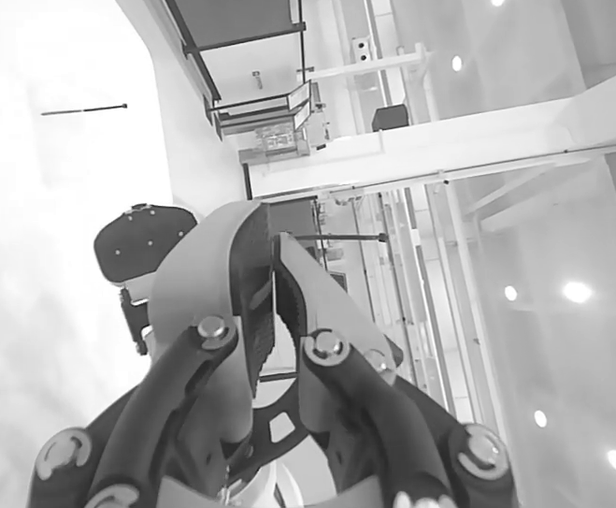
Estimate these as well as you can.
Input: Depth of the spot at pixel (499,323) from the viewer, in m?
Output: The spot at pixel (499,323) sits about 4.56 meters away.
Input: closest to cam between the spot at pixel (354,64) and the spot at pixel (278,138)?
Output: The spot at pixel (278,138) is the nearer one.
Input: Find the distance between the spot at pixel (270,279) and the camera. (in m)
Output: 0.12 meters from the camera.
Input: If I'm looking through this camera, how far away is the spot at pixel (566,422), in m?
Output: 4.05 meters from the camera.
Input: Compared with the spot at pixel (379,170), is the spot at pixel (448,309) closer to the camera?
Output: Nope.
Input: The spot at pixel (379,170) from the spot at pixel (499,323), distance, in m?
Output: Best guess: 2.30 meters.
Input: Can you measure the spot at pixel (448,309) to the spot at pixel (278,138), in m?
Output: Roughly 2.65 meters.
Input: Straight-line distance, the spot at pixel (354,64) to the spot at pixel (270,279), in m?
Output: approx 4.44 meters
